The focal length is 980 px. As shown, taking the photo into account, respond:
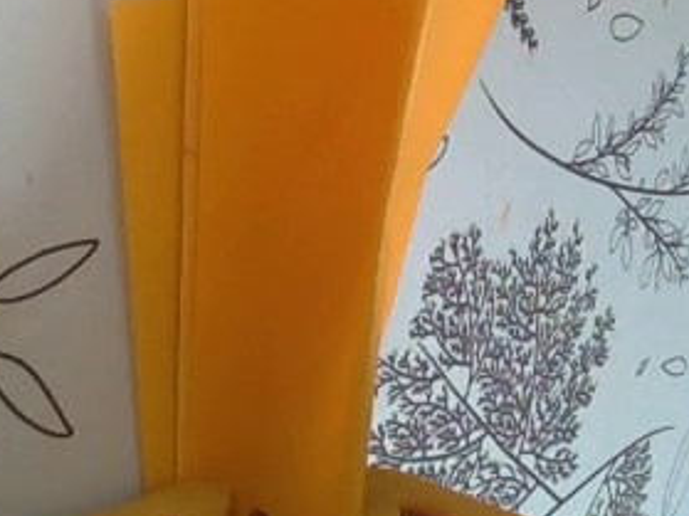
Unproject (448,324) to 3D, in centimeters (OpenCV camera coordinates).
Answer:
(1.2, 0.8, 12.0)

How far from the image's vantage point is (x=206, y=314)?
8.7 centimetres

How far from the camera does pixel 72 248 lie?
0.080 metres

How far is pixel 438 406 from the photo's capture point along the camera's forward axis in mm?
121

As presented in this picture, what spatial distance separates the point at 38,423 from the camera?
0.267 feet

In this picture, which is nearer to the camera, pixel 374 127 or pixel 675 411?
pixel 374 127

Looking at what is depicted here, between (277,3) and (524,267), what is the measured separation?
2.45 inches

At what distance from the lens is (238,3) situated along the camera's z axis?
8.0cm

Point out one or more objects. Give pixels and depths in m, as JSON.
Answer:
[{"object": "sheet", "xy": [329, 35], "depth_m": 0.078}]

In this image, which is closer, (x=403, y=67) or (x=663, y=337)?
(x=403, y=67)

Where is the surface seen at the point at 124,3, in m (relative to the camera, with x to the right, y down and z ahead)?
(-0.019, -0.021, 0.079)

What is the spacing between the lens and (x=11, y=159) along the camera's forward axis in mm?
75

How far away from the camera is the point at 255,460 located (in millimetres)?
88

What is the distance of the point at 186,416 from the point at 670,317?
98 millimetres

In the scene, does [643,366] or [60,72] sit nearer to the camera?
[60,72]

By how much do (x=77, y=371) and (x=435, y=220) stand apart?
4.8 cm

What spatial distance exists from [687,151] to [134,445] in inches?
4.13

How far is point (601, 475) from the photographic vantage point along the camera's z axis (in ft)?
0.504
